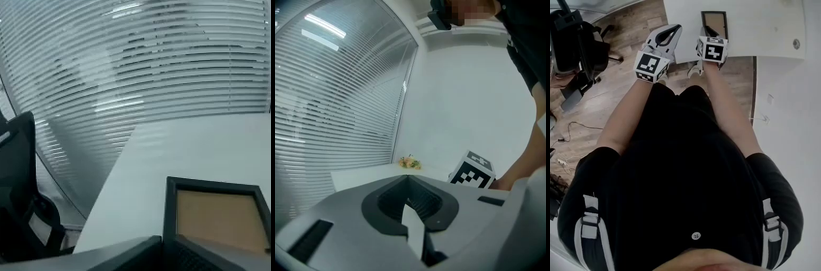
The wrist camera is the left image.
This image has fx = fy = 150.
Depth comparison of point x=73, y=124 and point x=97, y=47: the farther is point x=73, y=124.
Point x=142, y=73 has a depth from the camera of 50.0 cm.
Between point x=177, y=64 and point x=258, y=155, the greater distance from the camera belongs to point x=177, y=64.
The photo places point x=107, y=52 at a depth of 49.6 cm.
